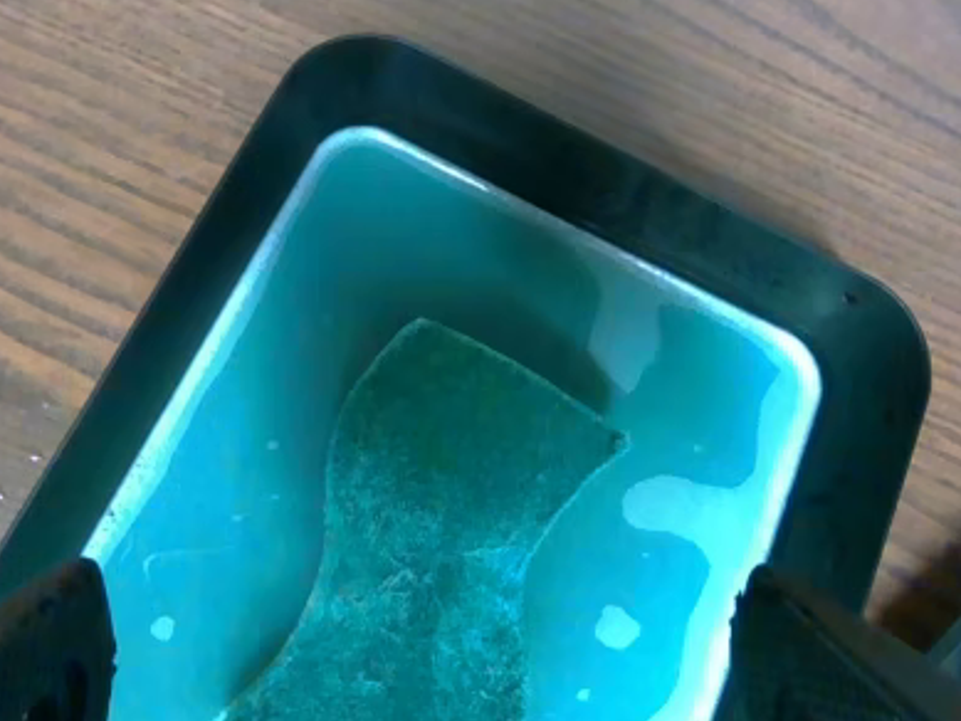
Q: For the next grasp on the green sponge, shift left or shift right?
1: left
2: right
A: 2
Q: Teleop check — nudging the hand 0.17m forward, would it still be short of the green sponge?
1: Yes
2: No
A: 2
